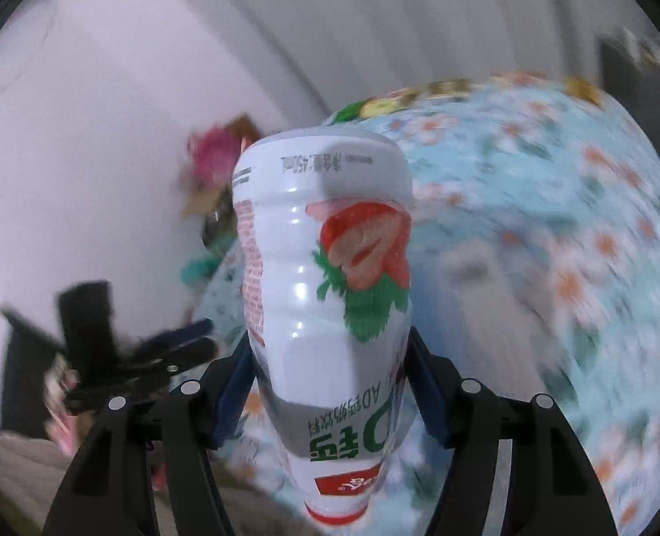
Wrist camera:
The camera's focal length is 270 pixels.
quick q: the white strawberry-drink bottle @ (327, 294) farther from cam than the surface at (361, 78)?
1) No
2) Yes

1

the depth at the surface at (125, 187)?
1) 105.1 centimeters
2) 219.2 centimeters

1

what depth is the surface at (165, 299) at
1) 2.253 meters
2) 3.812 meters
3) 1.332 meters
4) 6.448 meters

3

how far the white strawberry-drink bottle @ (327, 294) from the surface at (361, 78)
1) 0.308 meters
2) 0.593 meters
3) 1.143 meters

3

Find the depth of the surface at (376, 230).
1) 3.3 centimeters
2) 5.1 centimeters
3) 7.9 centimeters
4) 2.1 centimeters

3

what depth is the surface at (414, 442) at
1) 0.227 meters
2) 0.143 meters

2

